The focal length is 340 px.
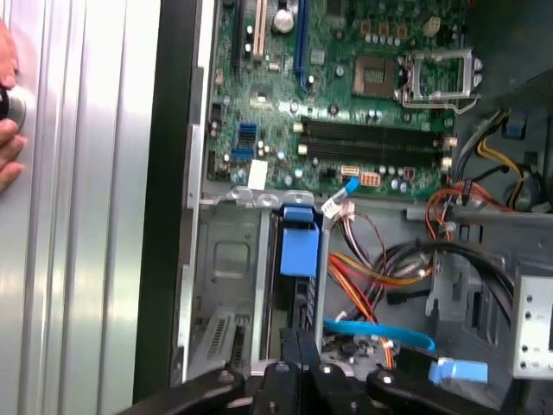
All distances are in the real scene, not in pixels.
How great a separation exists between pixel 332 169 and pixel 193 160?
17.8 cm

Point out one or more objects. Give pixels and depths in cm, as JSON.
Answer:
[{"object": "disk", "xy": [298, 247], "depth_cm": 20.1}]

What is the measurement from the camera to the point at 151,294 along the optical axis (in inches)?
7.11

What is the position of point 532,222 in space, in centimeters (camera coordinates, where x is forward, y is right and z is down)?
(23.7, 18.0, 0.7)

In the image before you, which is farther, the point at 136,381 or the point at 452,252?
the point at 452,252

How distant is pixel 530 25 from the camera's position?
0.265 meters

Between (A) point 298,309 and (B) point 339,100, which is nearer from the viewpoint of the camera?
(A) point 298,309

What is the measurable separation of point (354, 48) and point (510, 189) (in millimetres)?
223

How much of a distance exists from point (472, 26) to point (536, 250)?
0.239 m

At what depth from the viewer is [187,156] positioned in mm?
183

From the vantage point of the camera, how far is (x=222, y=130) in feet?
1.103

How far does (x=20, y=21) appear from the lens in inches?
13.37

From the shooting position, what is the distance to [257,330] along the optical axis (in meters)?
0.205

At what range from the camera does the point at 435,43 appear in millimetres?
345

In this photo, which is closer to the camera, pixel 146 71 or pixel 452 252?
pixel 452 252

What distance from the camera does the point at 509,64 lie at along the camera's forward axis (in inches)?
11.31

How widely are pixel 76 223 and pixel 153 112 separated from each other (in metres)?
0.231

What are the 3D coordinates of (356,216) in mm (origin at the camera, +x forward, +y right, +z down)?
(355, 83, 5)
